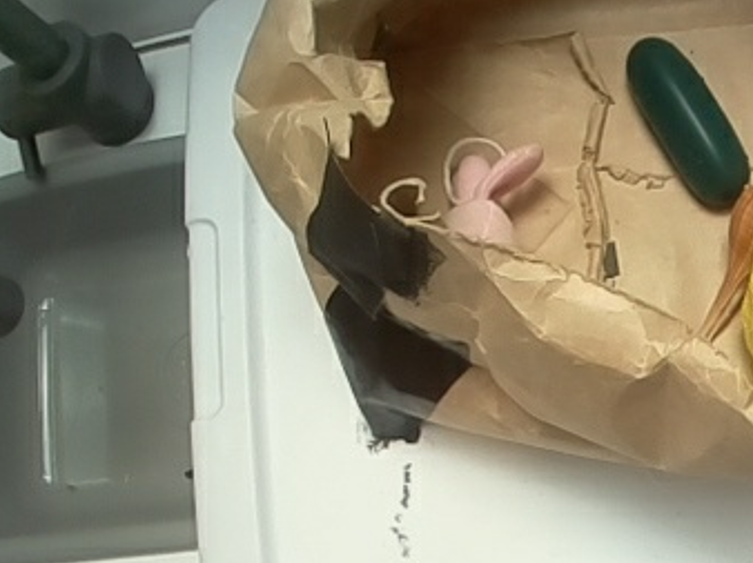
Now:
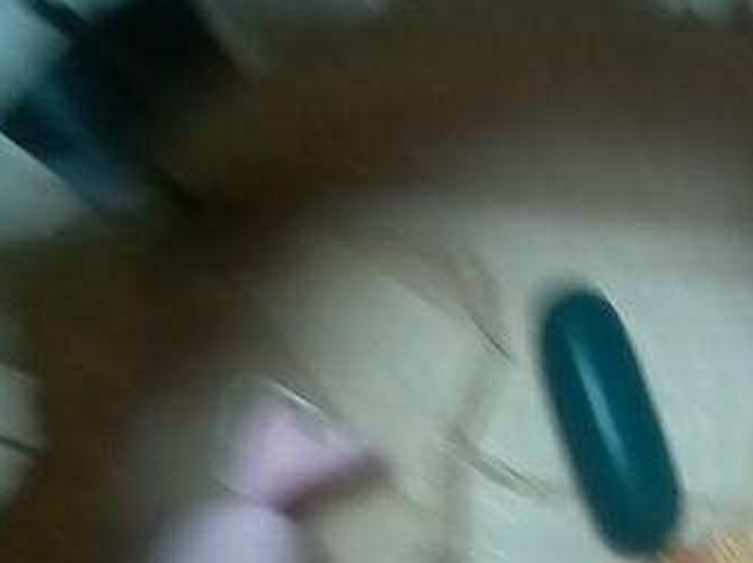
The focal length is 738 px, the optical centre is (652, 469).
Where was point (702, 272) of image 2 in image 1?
[732, 21]
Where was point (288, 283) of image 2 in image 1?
[459, 85]
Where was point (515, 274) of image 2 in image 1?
[607, 49]
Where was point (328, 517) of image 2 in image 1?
[518, 223]
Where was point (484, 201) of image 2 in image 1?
[577, 4]
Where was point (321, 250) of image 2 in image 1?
[476, 60]
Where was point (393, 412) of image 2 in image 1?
[545, 152]
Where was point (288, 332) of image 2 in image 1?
[466, 115]
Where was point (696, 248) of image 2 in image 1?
[724, 5]
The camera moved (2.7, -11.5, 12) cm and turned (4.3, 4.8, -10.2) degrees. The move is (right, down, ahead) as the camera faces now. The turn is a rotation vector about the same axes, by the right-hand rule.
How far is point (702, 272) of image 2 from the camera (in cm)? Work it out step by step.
In image 1: (732, 21)
Lens distortion: too large to triangulate
Estimated depth ≈ 23.8 cm
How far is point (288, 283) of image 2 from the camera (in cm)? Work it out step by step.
In image 1: (459, 85)
Lens distortion: too large to triangulate
Estimated depth ≈ 23.3 cm
